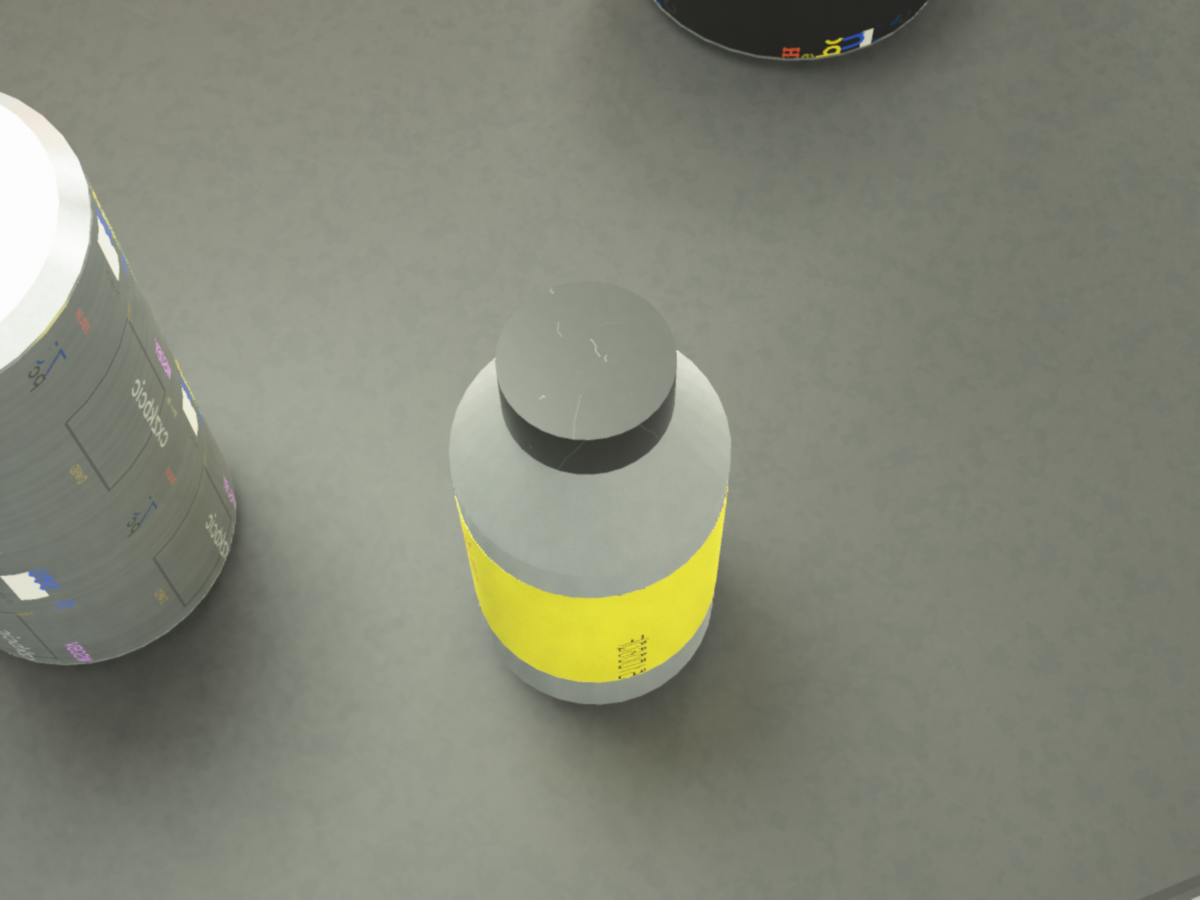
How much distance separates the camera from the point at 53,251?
0.267 meters

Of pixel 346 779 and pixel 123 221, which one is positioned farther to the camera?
pixel 123 221

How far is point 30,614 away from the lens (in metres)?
0.333

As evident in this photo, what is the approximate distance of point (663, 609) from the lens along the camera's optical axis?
31.8cm

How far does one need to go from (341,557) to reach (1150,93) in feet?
0.772

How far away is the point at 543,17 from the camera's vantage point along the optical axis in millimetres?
442

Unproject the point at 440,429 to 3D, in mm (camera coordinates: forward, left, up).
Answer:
(389, 37, 5)

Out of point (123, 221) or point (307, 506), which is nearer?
point (307, 506)

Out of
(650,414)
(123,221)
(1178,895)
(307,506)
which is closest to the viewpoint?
(650,414)

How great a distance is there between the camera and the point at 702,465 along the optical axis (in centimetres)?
29.5

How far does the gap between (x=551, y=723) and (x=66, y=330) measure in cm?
13.9

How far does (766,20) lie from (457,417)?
16.4 cm

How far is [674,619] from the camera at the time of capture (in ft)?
1.077

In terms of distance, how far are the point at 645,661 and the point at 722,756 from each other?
0.099 ft

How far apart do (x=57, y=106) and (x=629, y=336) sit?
222 mm

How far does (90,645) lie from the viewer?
352 millimetres

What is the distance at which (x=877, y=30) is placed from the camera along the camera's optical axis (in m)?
0.427

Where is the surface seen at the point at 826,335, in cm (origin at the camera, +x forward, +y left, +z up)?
(39.8, -5.4, 2.7)

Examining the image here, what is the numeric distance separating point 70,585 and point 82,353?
2.58 inches

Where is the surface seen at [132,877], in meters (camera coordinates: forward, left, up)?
(0.344, 0.096, -0.088)

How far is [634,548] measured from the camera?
0.292 metres

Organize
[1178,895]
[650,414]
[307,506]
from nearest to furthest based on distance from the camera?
[650,414] → [1178,895] → [307,506]
